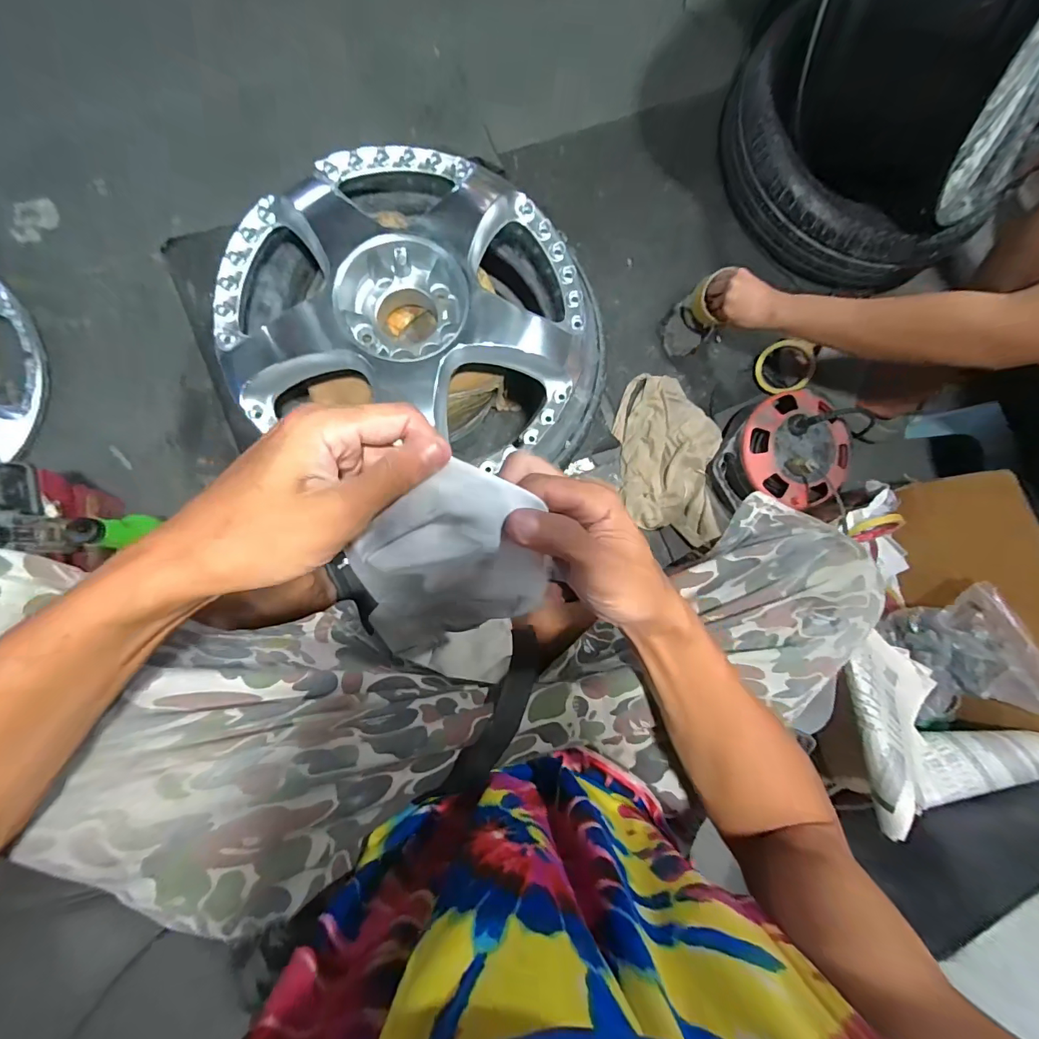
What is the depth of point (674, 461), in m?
0.782
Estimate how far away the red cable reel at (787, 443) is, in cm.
78.8
